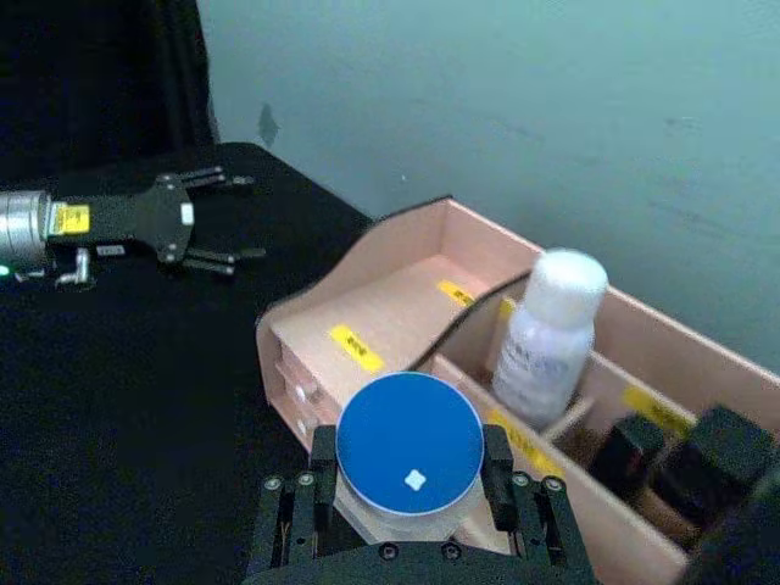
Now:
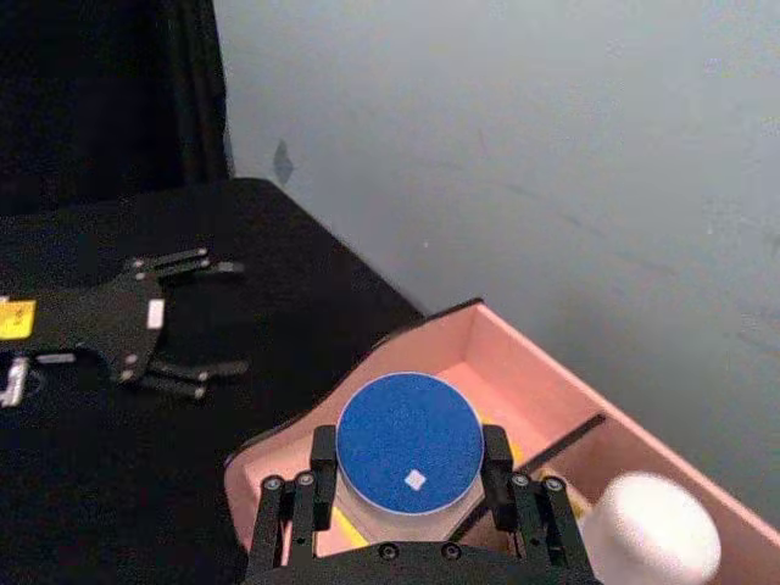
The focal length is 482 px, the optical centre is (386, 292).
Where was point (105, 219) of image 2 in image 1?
[108, 182]
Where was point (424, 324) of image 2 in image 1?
[404, 214]
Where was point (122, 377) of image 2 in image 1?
[167, 259]
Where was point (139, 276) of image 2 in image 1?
[170, 186]
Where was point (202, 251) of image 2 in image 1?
[219, 169]
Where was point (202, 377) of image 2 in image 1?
[230, 259]
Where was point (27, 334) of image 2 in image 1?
[87, 229]
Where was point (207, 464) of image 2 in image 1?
[232, 356]
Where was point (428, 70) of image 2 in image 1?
[396, 19]
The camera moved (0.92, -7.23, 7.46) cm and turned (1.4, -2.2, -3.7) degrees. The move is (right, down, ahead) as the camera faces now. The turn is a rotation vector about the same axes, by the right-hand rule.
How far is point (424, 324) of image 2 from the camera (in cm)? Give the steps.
In image 1: (404, 214)
Lens distortion: small
With the camera's turn undone = (404, 214) rotated by (-1.4, 2.2, 3.7) degrees = (427, 228)
Parallax in y = 228 - 324 = -96 px
Pixels from centre = 228 - 292 = -64 px
Depth = (focal length * move down - pixels from centre * move ahead) / parallax = (482 * (-7.23) - (-64) * 7.46) / (-96) = (-3484.86 - (-477.44)) / (-96) = -3007.42 / (-96) = 31.3 cm
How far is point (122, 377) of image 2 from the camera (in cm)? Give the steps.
In image 1: (167, 259)
Lens distortion: small
With the camera's turn undone = (167, 259) rotated by (-1.4, 2.2, 3.7) degrees = (191, 258)
Parallax in y = 258 - 377 = -119 px
Pixels from centre = 258 - 292 = -34 px
Depth = (focal length * move down - pixels from centre * move ahead) / parallax = (482 * (-7.23) - (-34) * 7.46) / (-119) = (-3484.86 - (-253.64)) / (-119) = -3231.22 / (-119) = 27.2 cm
